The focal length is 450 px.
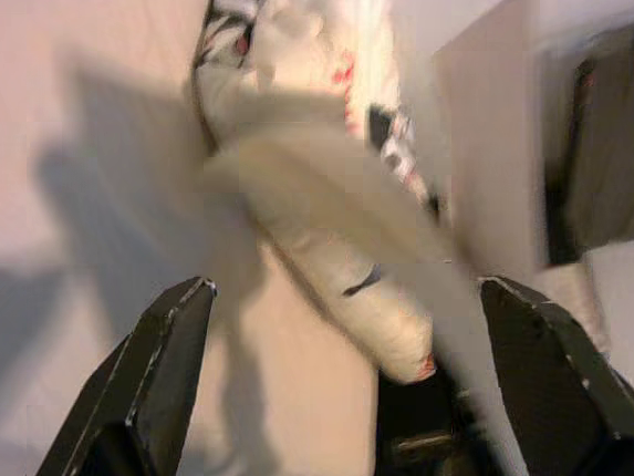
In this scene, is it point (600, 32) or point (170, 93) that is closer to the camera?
point (170, 93)

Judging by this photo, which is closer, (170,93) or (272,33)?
(170,93)

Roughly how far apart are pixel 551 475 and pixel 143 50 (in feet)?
0.747

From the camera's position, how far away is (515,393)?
0.303 feet

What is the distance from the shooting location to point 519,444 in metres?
0.089

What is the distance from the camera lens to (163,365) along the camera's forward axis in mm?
79

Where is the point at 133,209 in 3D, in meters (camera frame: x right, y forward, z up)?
(-0.078, 0.192, 0.012)

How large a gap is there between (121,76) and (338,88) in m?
0.135

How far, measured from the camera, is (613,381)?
74 mm

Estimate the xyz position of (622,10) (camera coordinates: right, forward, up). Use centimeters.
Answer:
(59.1, 89.0, 44.1)

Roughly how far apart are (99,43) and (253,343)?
0.634ft

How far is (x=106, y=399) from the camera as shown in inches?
2.79

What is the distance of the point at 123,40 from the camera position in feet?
0.662

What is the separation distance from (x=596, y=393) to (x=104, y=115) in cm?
18.6

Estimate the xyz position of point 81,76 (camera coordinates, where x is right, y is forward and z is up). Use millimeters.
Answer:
(-90, 173, 62)

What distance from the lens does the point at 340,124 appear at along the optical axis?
285 millimetres

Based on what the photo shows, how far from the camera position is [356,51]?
317 mm

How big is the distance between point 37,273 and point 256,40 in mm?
229

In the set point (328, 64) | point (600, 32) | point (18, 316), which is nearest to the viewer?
point (18, 316)

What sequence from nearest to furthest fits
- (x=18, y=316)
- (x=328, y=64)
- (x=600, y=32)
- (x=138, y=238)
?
(x=18, y=316)
(x=138, y=238)
(x=328, y=64)
(x=600, y=32)

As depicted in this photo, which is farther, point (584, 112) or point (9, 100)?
point (584, 112)

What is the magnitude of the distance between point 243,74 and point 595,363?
26.2 cm

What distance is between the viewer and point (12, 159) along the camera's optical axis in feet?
0.468
